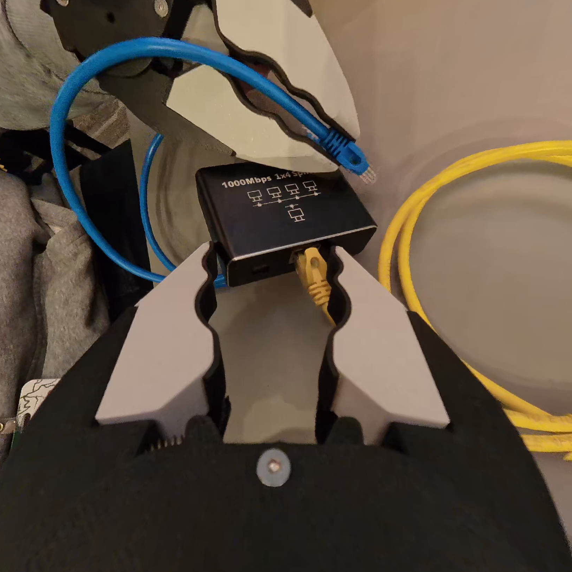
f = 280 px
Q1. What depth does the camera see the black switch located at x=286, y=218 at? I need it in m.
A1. 0.141m

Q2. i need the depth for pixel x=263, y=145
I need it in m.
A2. 0.141m

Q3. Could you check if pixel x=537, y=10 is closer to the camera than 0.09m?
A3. nope

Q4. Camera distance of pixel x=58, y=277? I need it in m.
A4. 0.259m

